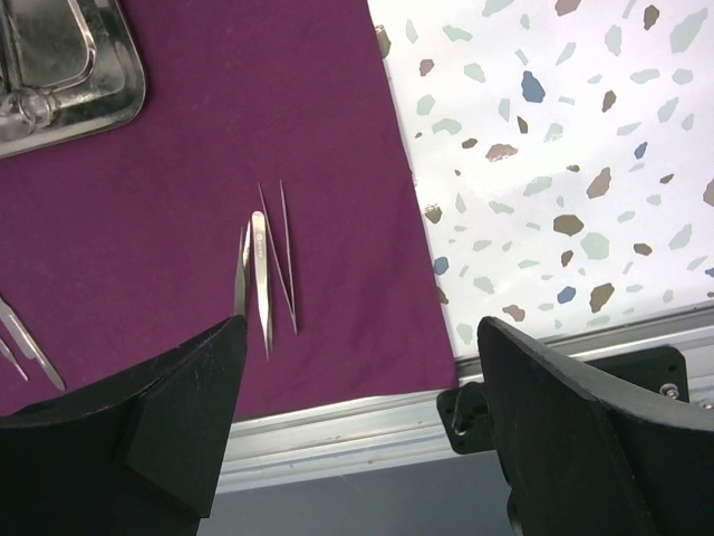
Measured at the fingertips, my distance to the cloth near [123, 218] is twenty-nine centimetres.
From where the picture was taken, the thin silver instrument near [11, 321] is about forty-two centimetres away.
